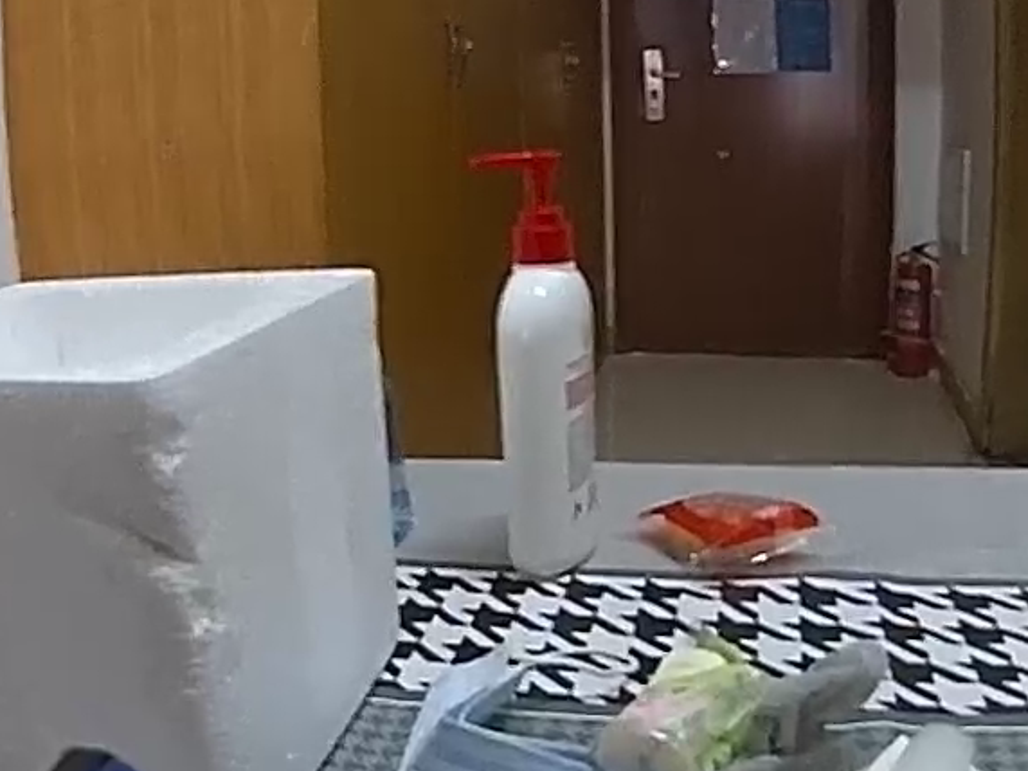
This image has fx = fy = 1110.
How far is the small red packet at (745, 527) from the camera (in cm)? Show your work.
Real size ≈ 9.0 cm
Edges: (646, 538), (821, 520)
Apparent size = √((821 - 646)² + (538 - 520)²) = 176 px
Distance = focal length × real size / apparent size = 1110 × 9.0 / 176 = 56.8 cm
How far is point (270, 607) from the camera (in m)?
0.334
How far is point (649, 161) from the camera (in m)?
3.937
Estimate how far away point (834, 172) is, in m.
3.850
